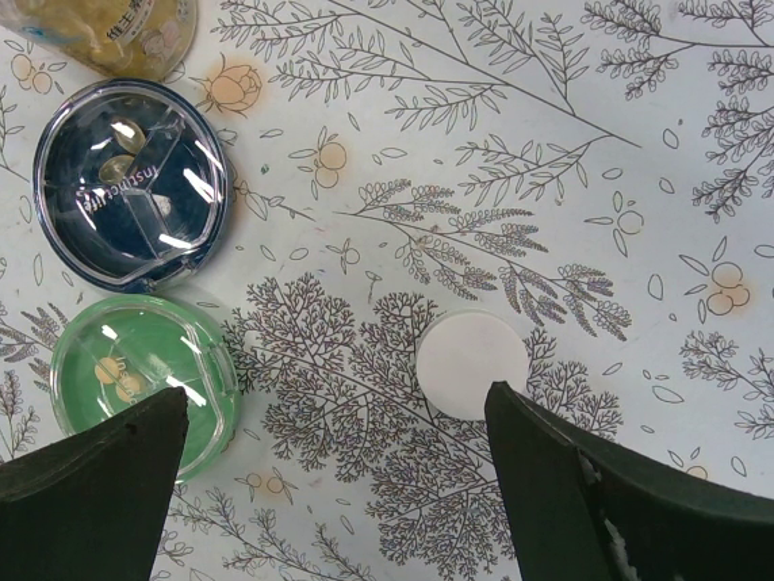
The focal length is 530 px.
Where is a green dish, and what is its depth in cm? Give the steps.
Location: (131, 346)
Edge pixels: (59, 342), (238, 414)
Size in pixels = √((238 - 59)² + (414 - 342)²) = 193 px
True size ≈ 7.4 cm
Distance = focal length · true size / size in pixels = 530 · 7.4 / 193 = 20.3 cm
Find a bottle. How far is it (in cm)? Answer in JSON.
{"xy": [119, 37], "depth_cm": 16.3}
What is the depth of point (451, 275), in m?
0.193
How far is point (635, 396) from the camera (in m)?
0.189
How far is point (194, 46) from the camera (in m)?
0.195
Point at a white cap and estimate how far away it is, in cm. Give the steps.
Location: (471, 351)
Edge pixels: (425, 394), (513, 330)
Size in pixels = √((513 - 425)² + (394 - 330)²) = 109 px
True size ≈ 3.7 cm
Distance = focal length · true size / size in pixels = 530 · 3.7 / 109 = 18.0 cm
